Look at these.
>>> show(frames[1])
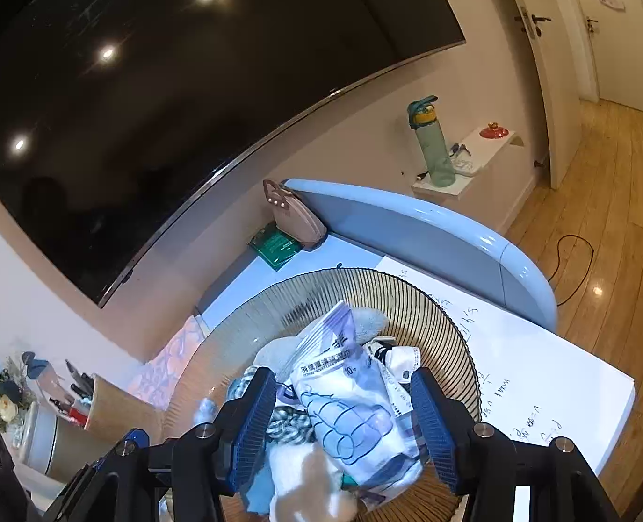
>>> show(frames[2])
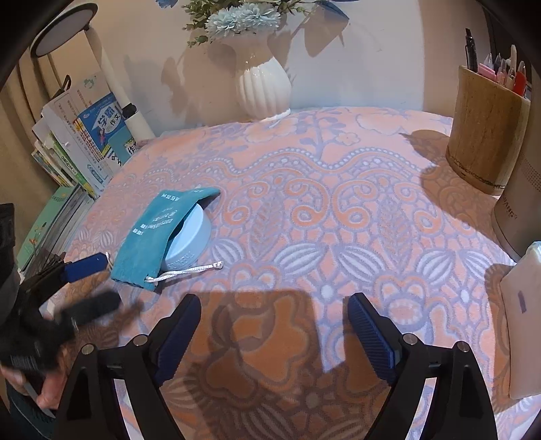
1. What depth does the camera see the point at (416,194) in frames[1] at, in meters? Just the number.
0.757
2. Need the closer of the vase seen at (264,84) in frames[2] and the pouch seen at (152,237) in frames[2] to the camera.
pouch
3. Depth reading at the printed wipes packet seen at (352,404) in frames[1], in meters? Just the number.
0.146
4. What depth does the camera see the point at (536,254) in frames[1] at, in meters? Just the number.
1.035
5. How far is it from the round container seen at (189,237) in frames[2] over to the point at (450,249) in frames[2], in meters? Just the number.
0.198
